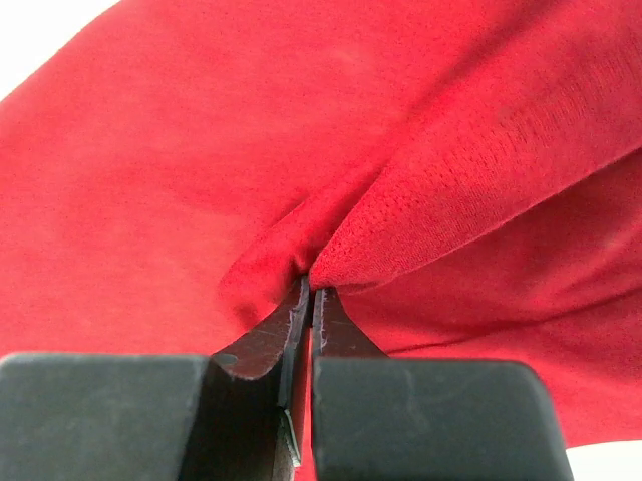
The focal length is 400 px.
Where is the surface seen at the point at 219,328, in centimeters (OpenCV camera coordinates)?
(-5.0, 4.0, 17.7)

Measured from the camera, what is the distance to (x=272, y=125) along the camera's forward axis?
0.138 meters

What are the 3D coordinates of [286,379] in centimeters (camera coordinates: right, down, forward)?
(-0.4, 1.5, 4.1)

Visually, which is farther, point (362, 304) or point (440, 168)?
point (362, 304)

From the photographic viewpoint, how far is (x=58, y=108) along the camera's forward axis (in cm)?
14.0

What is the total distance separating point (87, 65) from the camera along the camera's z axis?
0.133 metres

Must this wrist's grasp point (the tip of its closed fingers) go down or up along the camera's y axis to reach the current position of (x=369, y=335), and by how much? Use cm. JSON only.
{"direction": "down", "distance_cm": 2.3}

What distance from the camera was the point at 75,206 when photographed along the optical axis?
0.509 feet

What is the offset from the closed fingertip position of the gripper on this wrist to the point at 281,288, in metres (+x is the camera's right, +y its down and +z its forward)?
(-0.013, 0.001, 0.006)

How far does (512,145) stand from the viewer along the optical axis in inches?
4.68

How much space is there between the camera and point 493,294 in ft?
0.519

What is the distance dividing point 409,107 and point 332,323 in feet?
0.264

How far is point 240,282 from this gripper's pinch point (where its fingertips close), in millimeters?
33

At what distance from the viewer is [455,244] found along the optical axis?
0.135 metres

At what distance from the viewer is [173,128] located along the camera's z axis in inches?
5.43

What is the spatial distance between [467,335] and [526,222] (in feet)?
0.175

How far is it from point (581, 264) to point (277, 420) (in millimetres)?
139

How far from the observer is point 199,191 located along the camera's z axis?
0.151 m

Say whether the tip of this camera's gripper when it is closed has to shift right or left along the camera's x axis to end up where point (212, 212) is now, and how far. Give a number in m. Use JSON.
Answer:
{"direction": "left", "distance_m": 0.041}

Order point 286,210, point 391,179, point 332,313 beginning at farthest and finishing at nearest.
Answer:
point 286,210, point 391,179, point 332,313

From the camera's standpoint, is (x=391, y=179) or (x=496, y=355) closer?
(x=391, y=179)

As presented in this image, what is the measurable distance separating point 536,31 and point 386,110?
50mm

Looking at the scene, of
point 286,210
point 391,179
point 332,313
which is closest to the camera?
point 332,313

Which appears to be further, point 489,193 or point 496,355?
point 496,355

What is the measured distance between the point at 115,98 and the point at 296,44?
66 millimetres

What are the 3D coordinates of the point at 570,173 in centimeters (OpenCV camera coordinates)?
(7.8, -2.1, 12.7)

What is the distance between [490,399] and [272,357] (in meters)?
0.051
